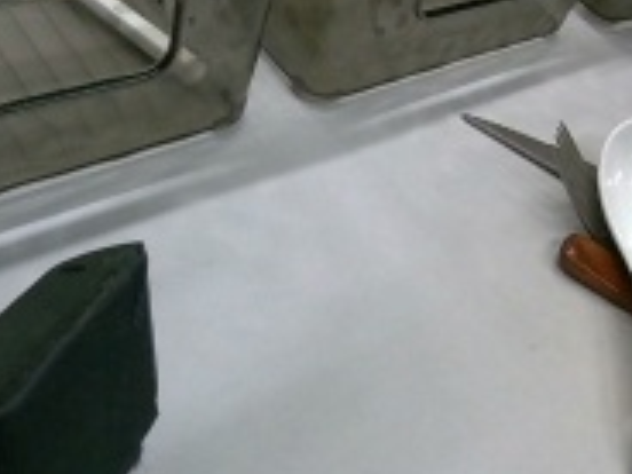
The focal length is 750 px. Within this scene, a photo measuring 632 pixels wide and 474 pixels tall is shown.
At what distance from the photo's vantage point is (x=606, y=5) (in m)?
0.344

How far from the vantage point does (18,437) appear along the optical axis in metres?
0.066

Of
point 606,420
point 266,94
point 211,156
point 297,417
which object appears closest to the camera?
point 297,417

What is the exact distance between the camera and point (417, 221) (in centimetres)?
23.9

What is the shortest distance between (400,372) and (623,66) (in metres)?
0.212

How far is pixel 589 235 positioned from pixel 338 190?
8.9 cm

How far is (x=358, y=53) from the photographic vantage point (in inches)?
9.90

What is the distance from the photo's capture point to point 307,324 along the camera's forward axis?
0.204 m

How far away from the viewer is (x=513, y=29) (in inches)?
11.95

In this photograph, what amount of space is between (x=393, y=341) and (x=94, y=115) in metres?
0.101

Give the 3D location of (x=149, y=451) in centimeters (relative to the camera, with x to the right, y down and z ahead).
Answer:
(-3.7, 4.9, 17.3)

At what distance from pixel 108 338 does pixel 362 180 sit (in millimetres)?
168

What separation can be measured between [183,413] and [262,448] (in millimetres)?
20

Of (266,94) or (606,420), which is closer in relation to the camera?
(606,420)

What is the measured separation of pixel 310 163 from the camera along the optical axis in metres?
0.243

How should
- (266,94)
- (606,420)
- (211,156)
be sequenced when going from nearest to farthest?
(606,420) < (211,156) < (266,94)

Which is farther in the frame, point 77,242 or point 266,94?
point 266,94

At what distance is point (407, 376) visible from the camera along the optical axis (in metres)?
0.202

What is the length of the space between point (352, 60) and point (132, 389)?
18.3 centimetres

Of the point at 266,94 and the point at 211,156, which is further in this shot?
the point at 266,94

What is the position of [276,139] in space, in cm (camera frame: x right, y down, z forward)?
(-1.3, -3.2, 24.7)

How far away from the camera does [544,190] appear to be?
26.5 cm

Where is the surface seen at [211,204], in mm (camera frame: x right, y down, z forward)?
(-30, -10, 223)
